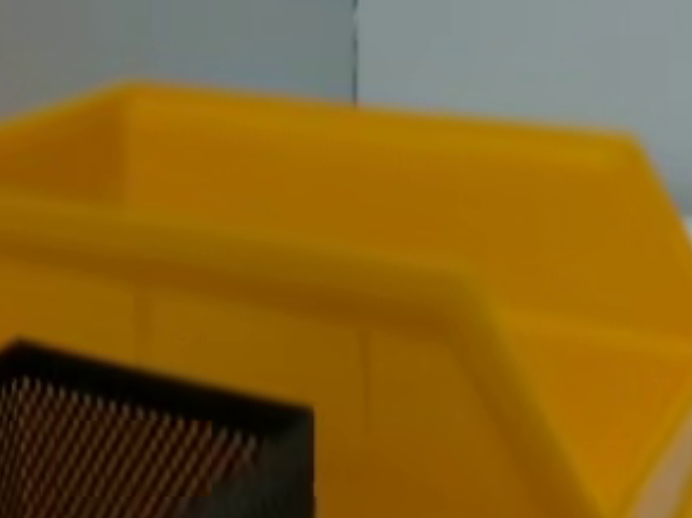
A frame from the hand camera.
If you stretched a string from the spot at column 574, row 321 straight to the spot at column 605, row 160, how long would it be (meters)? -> 0.052 meters
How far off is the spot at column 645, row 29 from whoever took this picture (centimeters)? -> 78.0 centimeters
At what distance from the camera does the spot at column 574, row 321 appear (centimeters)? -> 44.4 centimeters
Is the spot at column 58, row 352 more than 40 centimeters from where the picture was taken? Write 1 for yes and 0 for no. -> 0
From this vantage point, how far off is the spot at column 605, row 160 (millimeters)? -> 426 millimeters
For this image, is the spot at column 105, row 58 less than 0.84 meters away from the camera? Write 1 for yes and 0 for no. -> 1
